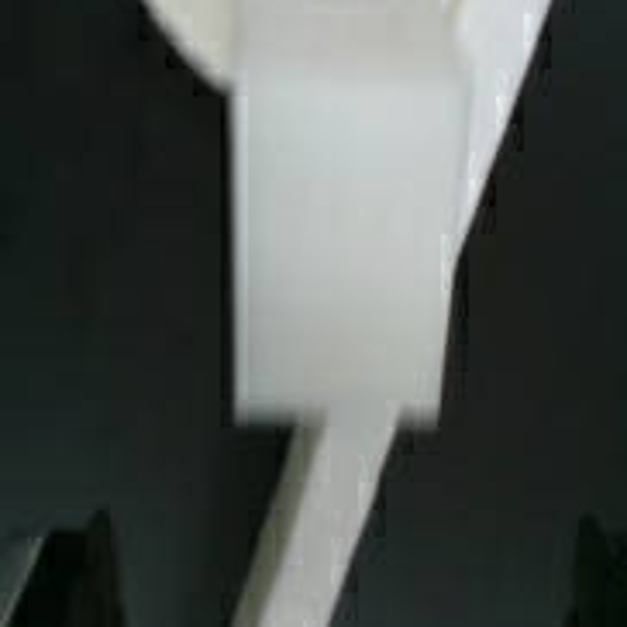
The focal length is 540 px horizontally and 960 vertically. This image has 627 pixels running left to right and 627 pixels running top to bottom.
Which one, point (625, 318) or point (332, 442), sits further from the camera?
point (625, 318)

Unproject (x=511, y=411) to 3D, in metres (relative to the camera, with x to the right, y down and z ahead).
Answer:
(0.074, 0.021, 0.205)

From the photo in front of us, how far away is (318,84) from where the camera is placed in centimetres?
7.9

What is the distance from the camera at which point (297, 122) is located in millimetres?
80

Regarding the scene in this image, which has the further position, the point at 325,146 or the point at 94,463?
the point at 94,463

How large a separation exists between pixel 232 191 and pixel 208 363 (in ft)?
0.124

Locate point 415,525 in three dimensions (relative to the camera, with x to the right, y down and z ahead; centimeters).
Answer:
(4.0, 4.7, 21.6)

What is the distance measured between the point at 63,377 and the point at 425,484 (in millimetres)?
134

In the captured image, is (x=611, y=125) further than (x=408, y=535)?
No

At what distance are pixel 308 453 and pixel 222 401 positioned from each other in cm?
3.8

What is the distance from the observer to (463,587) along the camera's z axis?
0.741 ft

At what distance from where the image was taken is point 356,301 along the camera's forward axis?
8.8cm

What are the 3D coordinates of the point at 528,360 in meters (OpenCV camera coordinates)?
(0.078, 0.009, 0.200)

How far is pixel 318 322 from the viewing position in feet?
0.292

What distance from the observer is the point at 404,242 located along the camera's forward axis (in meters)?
0.086

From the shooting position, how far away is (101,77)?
0.538 feet

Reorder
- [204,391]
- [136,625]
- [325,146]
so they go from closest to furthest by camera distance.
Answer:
[325,146]
[204,391]
[136,625]

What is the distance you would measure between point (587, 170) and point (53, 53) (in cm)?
17.1

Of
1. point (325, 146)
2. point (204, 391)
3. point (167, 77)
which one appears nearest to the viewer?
point (325, 146)

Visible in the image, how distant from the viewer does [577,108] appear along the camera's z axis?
176 millimetres

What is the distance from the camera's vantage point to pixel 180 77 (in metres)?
0.165

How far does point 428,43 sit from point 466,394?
12.9cm

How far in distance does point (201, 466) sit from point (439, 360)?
0.428 feet
